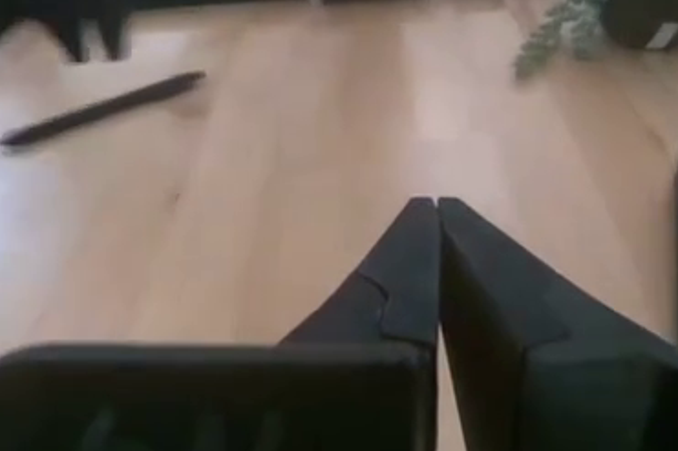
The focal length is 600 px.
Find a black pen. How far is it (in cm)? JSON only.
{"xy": [97, 112], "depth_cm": 42.0}
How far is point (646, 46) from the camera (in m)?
0.445
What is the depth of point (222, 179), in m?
0.356
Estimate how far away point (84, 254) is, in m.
0.310
